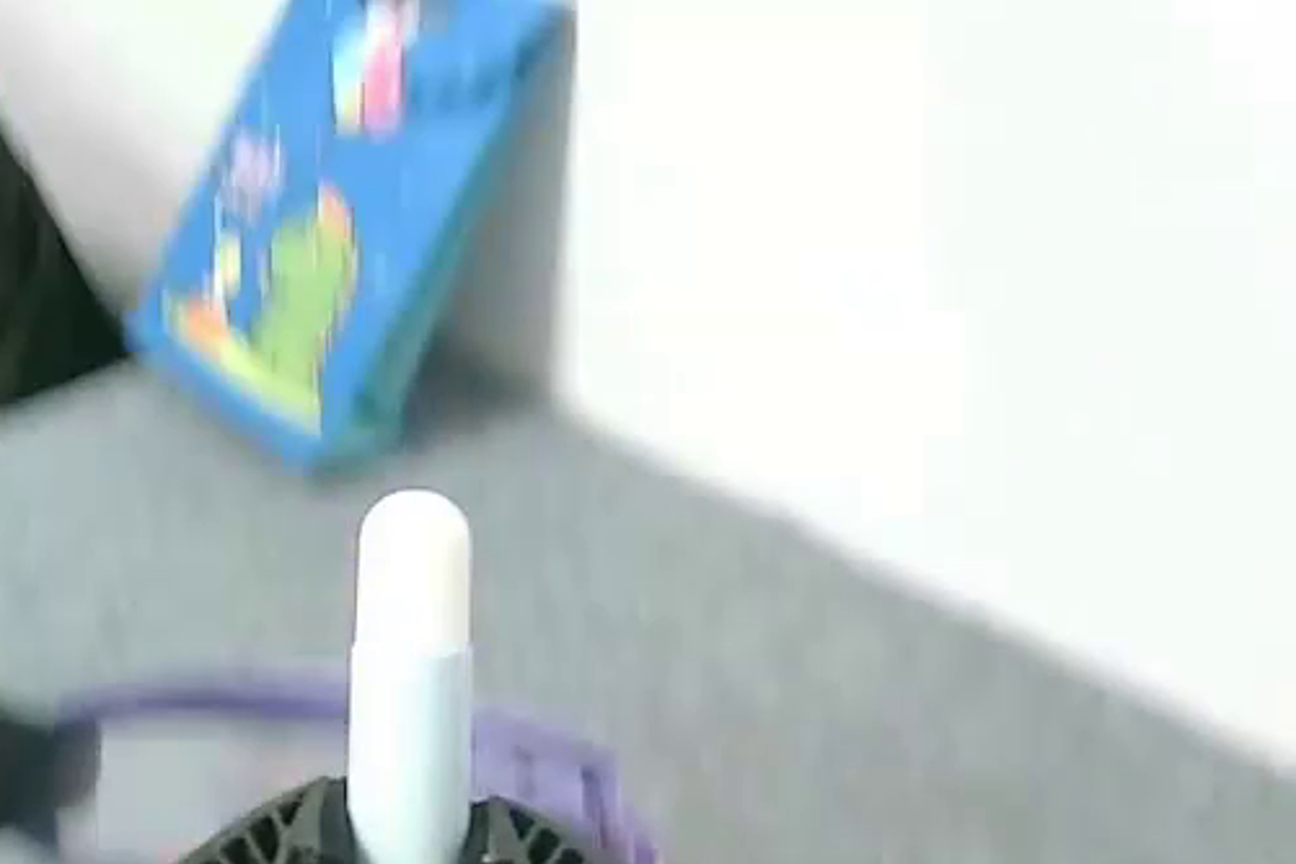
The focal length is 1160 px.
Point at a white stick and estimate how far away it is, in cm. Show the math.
Pixel: (412, 666)
Opposite edges: (361, 855), (457, 857)
Apparent span = √((457 - 361)² + (857 - 855)²) = 96 px
Actual span ≈ 1.0 cm
Depth = focal length · actual span / apparent span = 1160 · 1.0 / 96 = 12.1 cm
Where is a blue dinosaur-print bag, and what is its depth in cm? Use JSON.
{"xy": [293, 303], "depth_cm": 65.6}
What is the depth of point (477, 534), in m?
0.61
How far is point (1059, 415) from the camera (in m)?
0.49
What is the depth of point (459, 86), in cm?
59.6
